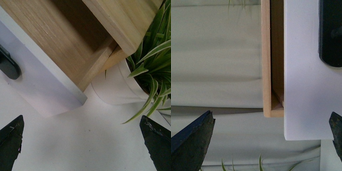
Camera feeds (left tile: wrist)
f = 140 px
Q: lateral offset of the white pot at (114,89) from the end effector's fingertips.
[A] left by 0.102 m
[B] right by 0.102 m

B

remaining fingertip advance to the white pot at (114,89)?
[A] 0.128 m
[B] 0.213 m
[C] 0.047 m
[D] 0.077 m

B

